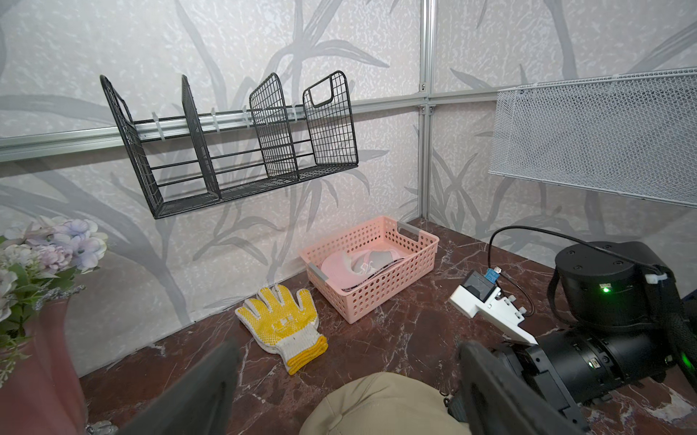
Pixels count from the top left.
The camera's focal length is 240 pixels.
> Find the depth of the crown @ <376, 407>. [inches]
~9.9 in.
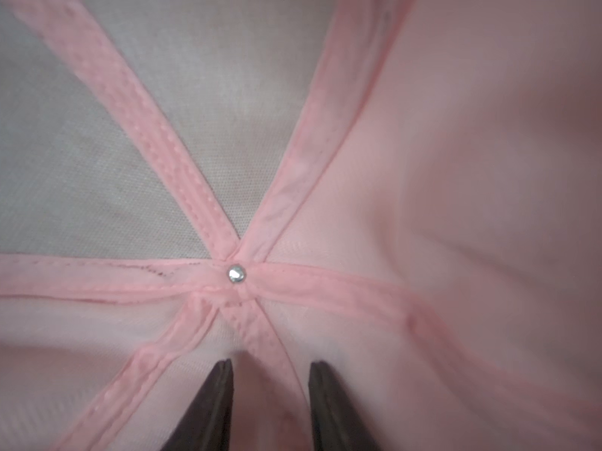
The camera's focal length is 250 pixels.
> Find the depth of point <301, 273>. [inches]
~4.4 in.
